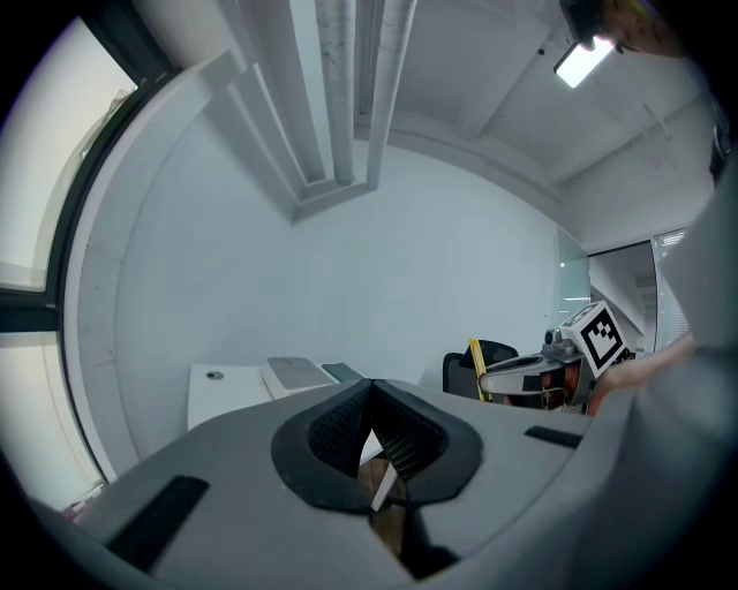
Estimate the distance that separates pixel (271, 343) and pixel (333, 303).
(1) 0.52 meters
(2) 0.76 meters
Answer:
1
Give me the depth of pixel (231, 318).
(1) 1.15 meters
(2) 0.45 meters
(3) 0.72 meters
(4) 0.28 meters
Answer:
3
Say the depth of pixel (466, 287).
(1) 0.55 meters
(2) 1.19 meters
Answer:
2
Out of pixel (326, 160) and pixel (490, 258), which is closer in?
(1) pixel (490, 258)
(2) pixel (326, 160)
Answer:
2
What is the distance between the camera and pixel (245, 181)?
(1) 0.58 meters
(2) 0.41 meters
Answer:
1
